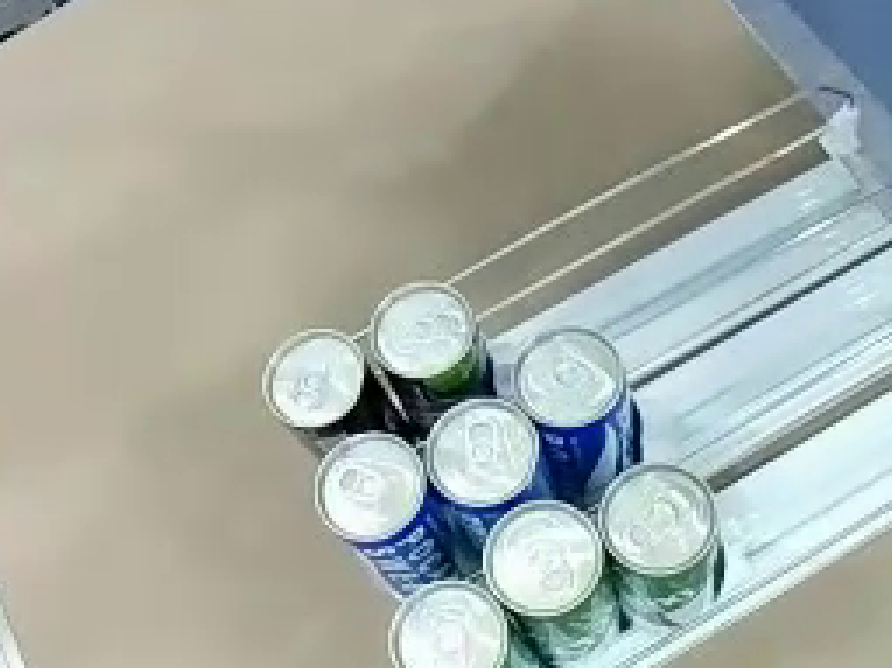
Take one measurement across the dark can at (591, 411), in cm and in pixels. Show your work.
Actual size ≈ 4.6 cm
Edges: (538, 433), (632, 395)
Size in the image = √((632 - 538)² + (433 - 395)²) = 101 px
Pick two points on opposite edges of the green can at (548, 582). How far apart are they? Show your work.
Actual size ≈ 4.7 cm
Edges: (506, 604), (603, 555)
Size in the image = √((603 - 506)² + (604 - 555)²) = 109 px
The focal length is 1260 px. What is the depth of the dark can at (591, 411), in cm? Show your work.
Depth = focal length × actual size / size in the image = 1260 × 4.6 / 101 = 57.4 cm
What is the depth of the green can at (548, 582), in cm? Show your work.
Depth = focal length × actual size / size in the image = 1260 × 4.7 / 109 = 54.3 cm
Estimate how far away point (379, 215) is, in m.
0.779
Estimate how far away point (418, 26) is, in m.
0.838
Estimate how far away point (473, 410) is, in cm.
56.6
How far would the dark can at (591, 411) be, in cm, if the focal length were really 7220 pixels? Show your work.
Depth = focal length × actual size / size in the image = 7220 × 4.6 / 101 = 328.8 cm
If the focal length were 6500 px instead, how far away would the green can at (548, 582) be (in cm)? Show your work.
Depth = focal length × actual size / size in the image = 6500 × 4.7 / 109 = 280.3 cm
